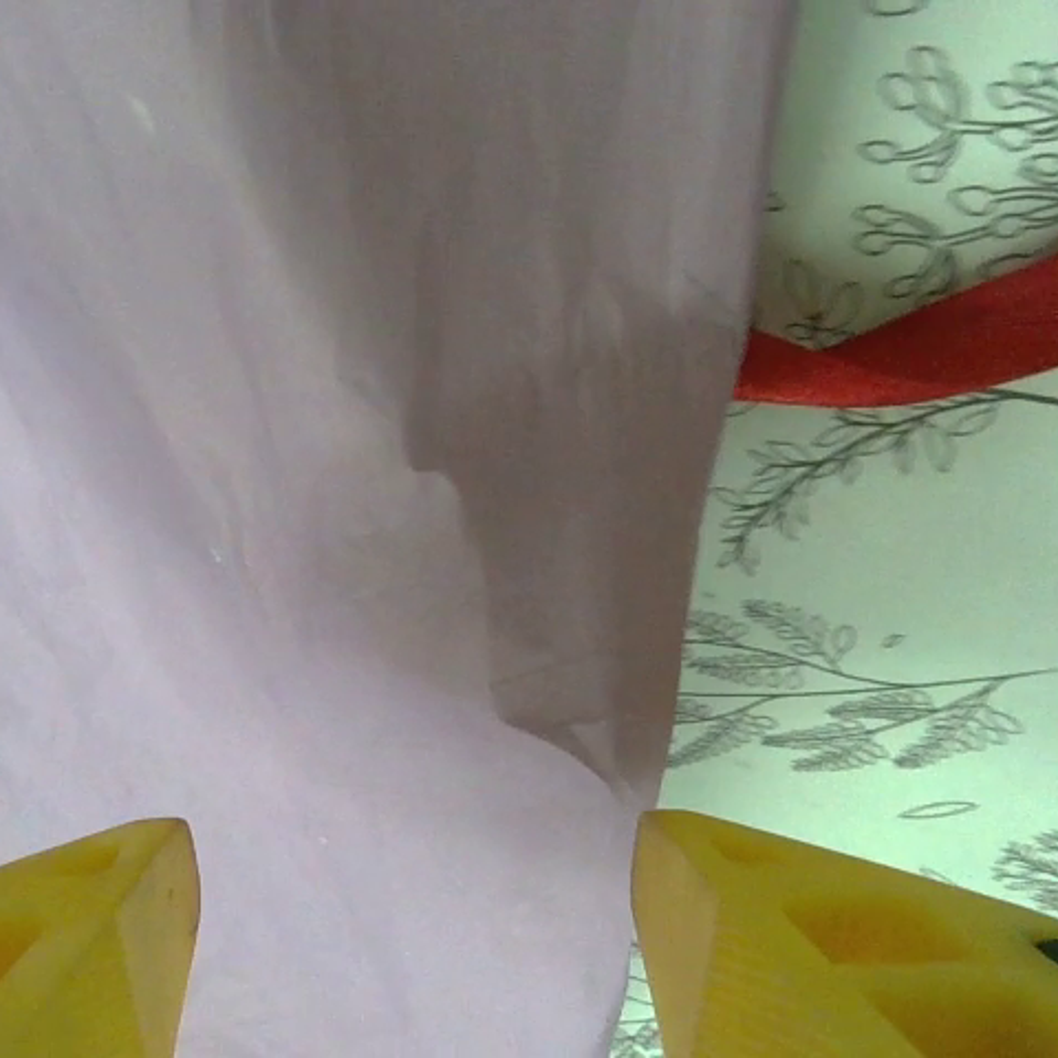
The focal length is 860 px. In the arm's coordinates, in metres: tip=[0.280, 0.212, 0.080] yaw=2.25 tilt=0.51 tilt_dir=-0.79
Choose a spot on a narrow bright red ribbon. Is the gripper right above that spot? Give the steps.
Narrow bright red ribbon: pixel (1032, 320)
Spot straight below the gripper: (592, 586)
Offset right in the picture: about 0.049 m
Offset up in the picture: about 0.048 m
Picture right, in the arm's axes = (cos(yaw), sin(yaw)) = (cos(2.25), sin(2.25)) = (-0.628, 0.778)
Picture up, in the arm's axes = (-sin(yaw), cos(yaw)) = (-0.778, -0.628)
Move = offset right * picture right + offset up * picture up = 0.049 * (-0.628, 0.778) + 0.048 * (-0.778, -0.628) = (-0.068, 0.008) m
Target = tip + move = (0.280, 0.212) + (-0.068, 0.008) = (0.212, 0.220) m
Distance to move = sqrt((-0.068)^2 + 0.008^2) = 0.068 m
Lined up (within 0.02 m)? 0.068 >= 0.02, so no
